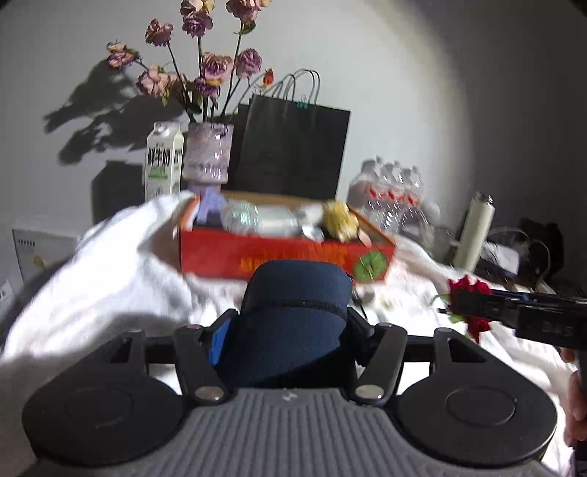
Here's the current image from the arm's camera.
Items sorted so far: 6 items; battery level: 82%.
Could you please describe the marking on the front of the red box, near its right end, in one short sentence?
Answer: It has a round green marking.
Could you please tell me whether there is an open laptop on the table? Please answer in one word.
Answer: No
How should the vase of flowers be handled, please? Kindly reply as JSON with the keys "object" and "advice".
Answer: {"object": "vase of flowers", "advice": "Hold the vase gently by its body, keep it upright and avoid bumping the flowers."}
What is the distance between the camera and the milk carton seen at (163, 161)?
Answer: 0.536 metres
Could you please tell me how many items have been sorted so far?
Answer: 6 items
